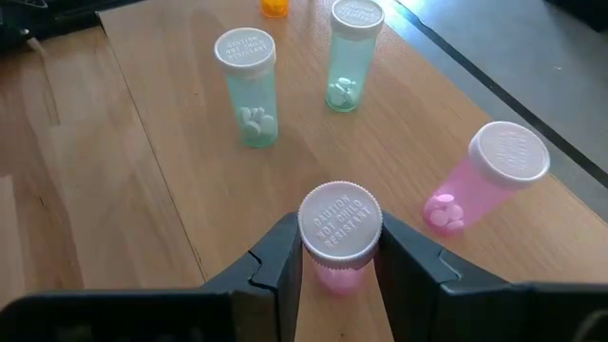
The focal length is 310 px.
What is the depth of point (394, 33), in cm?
23.8
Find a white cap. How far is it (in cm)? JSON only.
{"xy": [338, 213], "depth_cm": 9.4}
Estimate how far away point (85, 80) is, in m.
0.398
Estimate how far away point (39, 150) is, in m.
0.341
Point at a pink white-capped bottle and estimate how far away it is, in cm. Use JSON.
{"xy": [505, 162], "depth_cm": 10.8}
